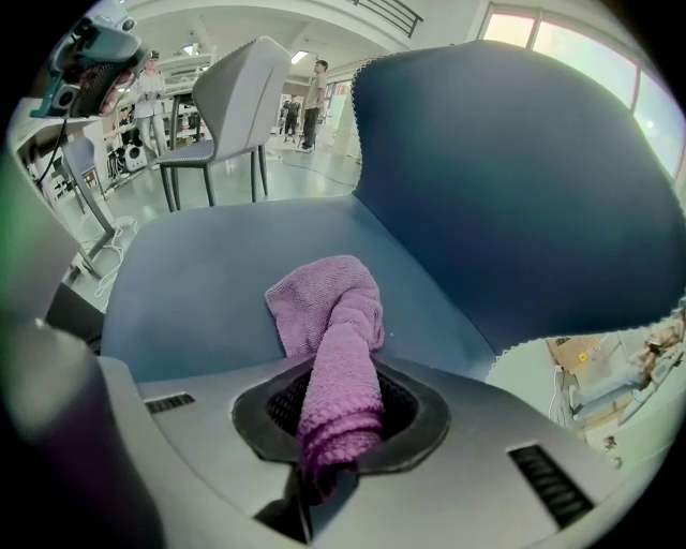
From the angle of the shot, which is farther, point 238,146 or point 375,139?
point 238,146

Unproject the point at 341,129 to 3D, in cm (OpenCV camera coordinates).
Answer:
(-10.6, -339.6, 309.5)

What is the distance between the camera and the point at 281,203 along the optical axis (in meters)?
0.24

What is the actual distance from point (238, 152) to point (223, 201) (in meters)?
0.62

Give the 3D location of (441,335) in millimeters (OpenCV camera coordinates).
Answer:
(97, 65, 145)

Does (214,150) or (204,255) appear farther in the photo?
(214,150)

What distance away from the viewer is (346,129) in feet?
9.74

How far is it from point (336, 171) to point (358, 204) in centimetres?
208.4

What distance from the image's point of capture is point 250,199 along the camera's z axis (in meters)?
1.01

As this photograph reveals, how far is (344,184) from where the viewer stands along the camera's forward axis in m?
1.65

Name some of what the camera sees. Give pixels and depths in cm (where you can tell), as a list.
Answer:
- purple cloth (327,354)
- chair seat (204,290): 12.4 cm

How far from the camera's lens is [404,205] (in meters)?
0.20

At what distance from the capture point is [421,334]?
0.14 metres

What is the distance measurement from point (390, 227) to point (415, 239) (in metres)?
0.05

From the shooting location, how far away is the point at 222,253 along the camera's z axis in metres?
0.15

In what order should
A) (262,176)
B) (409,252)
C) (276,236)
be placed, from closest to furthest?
(276,236)
(409,252)
(262,176)

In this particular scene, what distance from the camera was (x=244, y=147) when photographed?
0.49m

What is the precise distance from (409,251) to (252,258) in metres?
0.20
